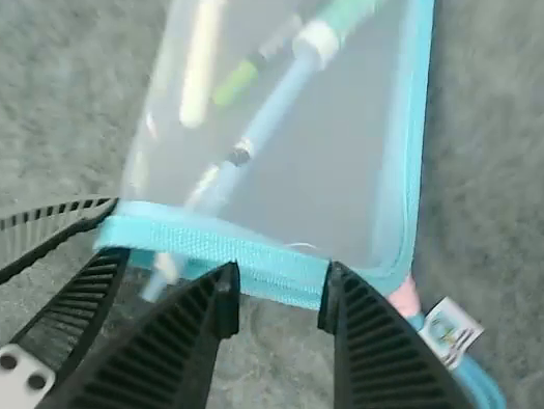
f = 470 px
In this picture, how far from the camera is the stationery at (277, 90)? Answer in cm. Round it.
26 cm.

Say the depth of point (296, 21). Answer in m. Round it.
0.26 m.

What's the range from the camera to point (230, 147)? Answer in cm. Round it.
26 cm.

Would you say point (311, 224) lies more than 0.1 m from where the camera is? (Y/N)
Y.

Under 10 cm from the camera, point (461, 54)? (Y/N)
N.

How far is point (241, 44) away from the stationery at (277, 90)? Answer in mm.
33 mm.

